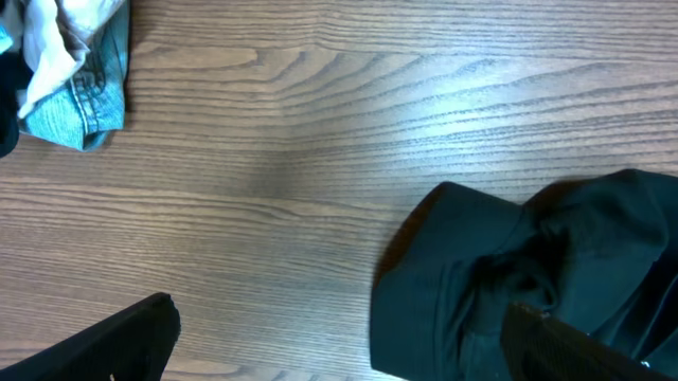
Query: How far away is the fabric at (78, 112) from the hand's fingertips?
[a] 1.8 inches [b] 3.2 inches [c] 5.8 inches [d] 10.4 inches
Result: [d]
